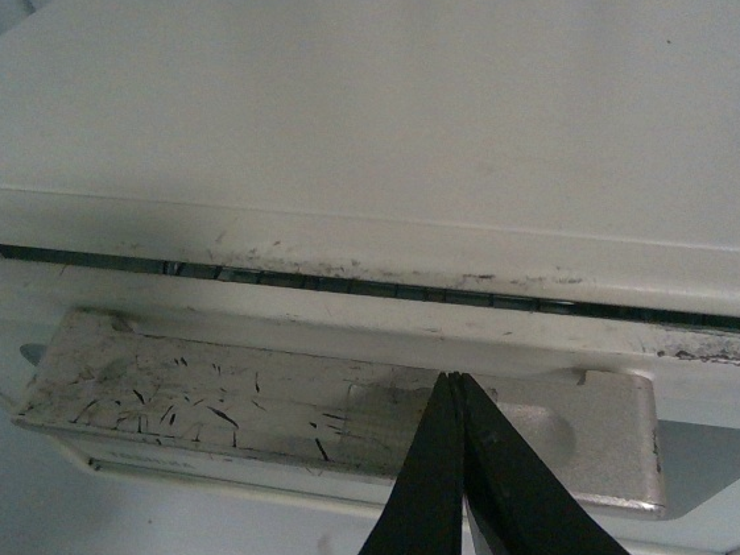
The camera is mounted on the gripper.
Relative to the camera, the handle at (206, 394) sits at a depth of 11 centimetres.
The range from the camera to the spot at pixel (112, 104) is 14 centimetres.
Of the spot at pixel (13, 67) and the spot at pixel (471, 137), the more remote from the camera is the spot at pixel (13, 67).
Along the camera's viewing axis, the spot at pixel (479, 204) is 11 centimetres out.
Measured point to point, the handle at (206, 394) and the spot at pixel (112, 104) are 9 centimetres apart.
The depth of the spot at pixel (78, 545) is 26 centimetres.
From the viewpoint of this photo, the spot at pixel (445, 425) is 8 centimetres away.
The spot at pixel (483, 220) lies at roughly 11 centimetres from the camera.
